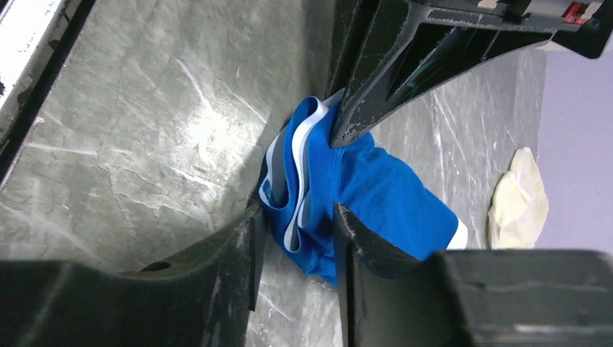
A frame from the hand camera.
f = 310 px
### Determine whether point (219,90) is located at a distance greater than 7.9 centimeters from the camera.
Yep

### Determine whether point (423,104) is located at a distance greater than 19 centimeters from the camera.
Yep

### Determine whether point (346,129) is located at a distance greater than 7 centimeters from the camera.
Yep

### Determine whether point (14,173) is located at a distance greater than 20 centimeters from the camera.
Nope

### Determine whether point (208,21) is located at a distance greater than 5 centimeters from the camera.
Yep

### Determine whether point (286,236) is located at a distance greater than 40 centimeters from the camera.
Nope

